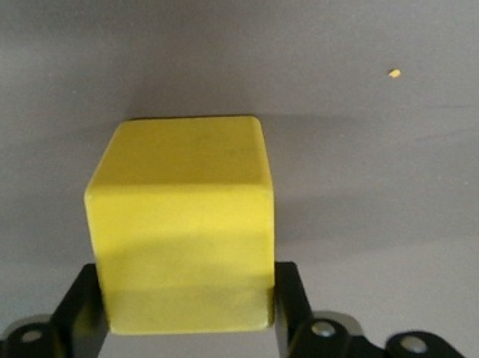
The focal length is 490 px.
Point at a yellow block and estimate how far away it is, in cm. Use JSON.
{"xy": [177, 195], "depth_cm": 12.7}
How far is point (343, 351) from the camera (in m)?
0.107
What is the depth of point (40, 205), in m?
0.183
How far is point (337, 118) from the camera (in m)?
0.169
